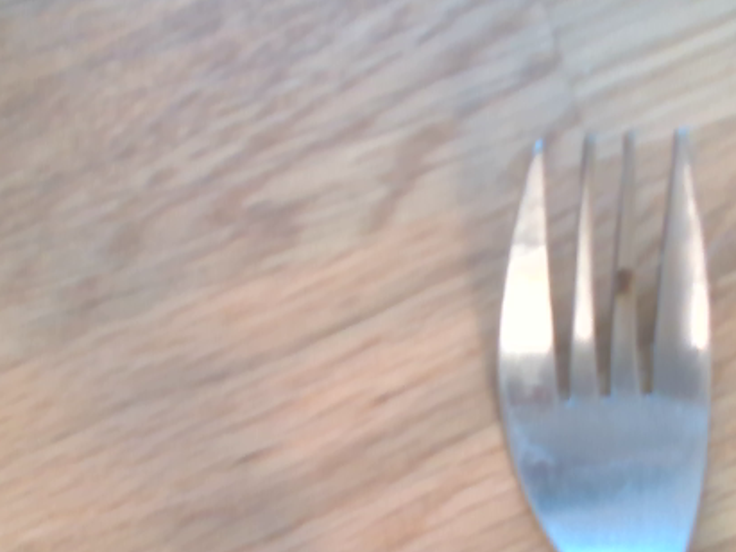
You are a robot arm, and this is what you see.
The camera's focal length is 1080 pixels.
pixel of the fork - 609,420
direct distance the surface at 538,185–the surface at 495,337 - 2.0 cm
